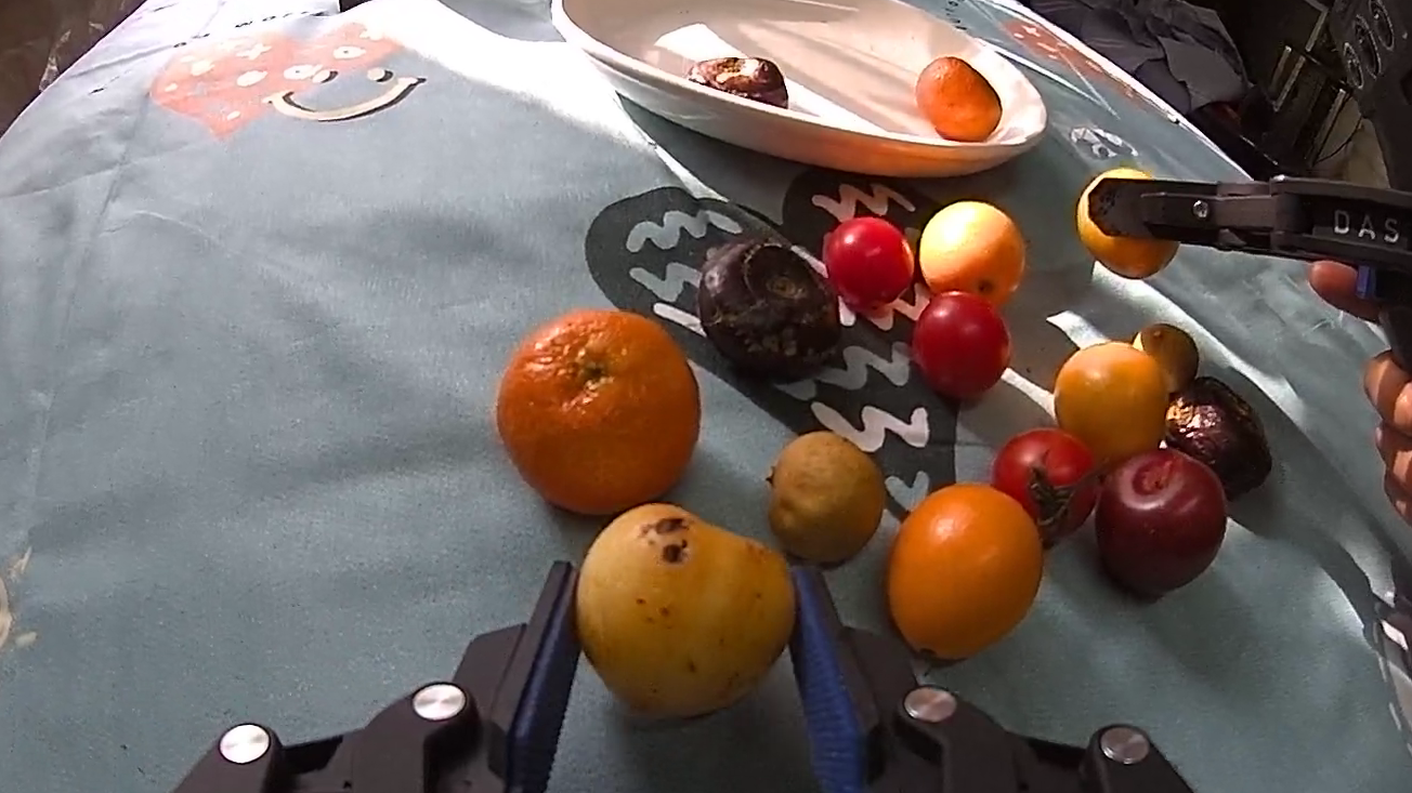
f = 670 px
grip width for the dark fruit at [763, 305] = 4.5 centimetres
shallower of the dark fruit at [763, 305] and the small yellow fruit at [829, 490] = the small yellow fruit
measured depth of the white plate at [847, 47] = 35.3 centimetres
